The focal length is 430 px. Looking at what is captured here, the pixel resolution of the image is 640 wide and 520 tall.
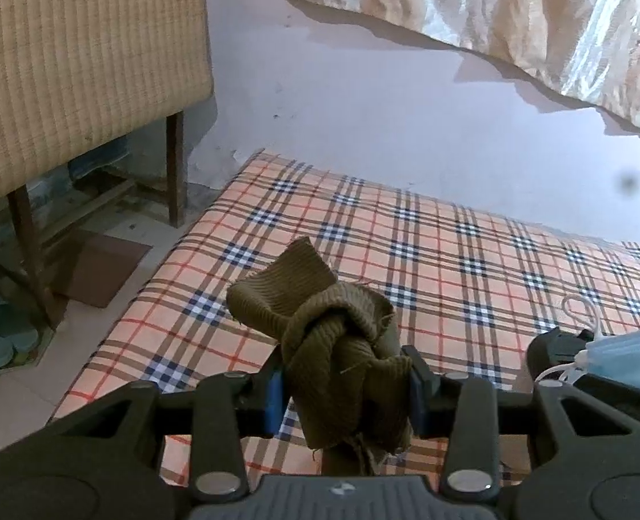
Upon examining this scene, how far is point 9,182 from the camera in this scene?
0.558m

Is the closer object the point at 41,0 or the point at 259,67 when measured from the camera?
the point at 41,0

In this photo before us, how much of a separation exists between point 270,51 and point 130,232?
675 millimetres

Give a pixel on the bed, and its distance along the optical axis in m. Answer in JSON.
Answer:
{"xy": [462, 257], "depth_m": 0.575}

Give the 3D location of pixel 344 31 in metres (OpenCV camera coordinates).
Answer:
(0.056, -0.578, 0.973)

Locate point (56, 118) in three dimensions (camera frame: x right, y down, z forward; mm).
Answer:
(-459, -243, 607)

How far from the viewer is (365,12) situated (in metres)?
0.888

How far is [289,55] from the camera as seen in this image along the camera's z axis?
3.410 ft

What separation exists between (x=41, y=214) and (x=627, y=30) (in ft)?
5.916

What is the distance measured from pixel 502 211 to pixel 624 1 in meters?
0.697

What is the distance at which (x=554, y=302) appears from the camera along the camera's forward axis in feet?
1.705

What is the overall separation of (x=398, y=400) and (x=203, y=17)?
1002 mm

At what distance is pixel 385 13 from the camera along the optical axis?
2.871ft

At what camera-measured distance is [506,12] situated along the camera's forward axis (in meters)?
0.824

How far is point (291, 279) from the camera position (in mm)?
168

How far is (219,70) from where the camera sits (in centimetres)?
110.2

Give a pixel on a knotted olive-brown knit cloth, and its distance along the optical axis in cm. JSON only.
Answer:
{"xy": [342, 354], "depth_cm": 12.5}

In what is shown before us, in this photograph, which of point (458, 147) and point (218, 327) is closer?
point (218, 327)

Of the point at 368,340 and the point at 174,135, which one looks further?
the point at 174,135
